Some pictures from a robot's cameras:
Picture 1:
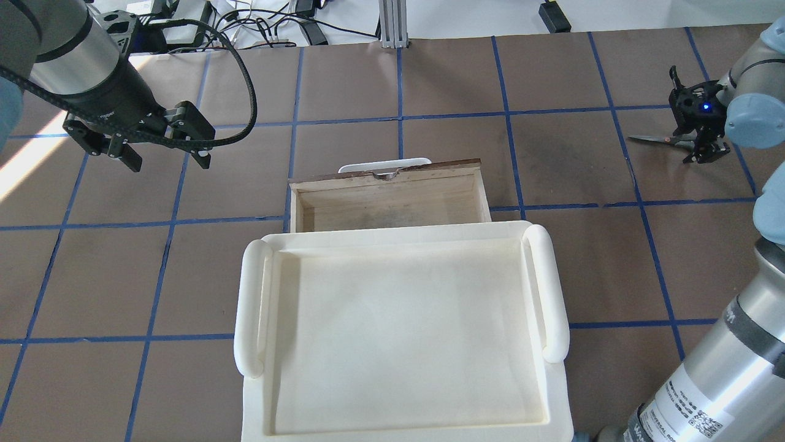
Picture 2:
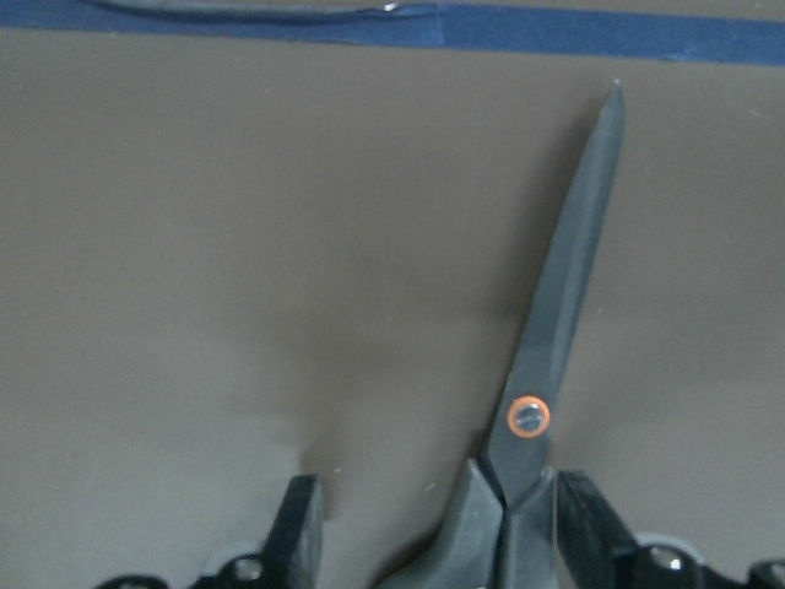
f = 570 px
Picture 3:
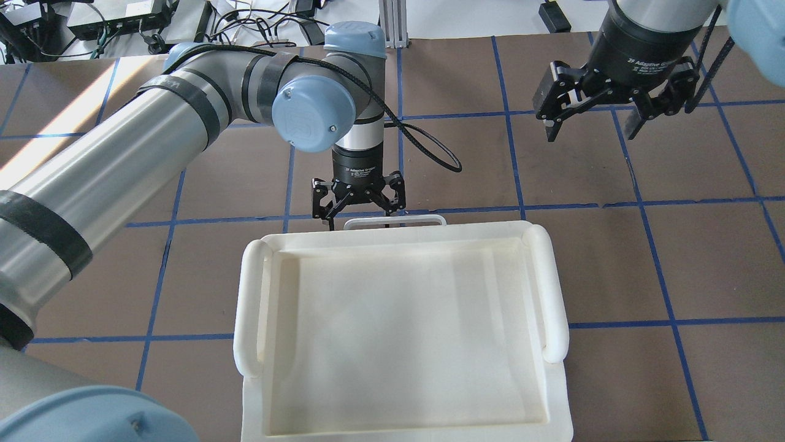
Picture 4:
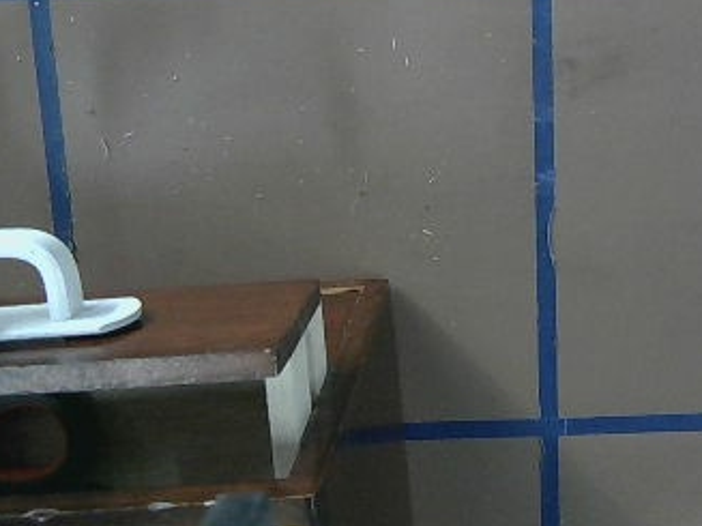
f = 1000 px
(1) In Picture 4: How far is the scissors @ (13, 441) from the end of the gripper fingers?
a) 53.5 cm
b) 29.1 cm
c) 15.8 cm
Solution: b
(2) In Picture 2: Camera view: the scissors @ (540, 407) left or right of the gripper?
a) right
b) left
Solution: a
